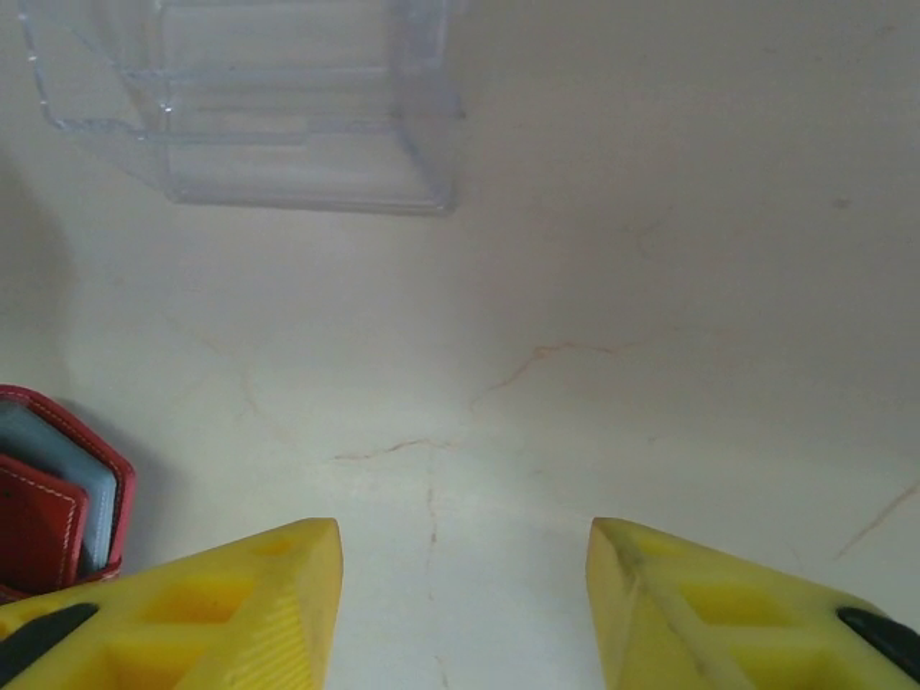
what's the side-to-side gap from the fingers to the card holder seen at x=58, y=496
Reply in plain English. In the left-right direction, the card holder seen at x=58, y=496 is displaced from the claw by 0.129 meters to the left.
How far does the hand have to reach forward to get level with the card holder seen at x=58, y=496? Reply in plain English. The card holder seen at x=58, y=496 lies ahead of the gripper tips, along the gripper axis, by 0.067 meters.
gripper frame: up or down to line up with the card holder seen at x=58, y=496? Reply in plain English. To aim directly at the card holder seen at x=58, y=496, the end effector must shift, in its own frame, down.
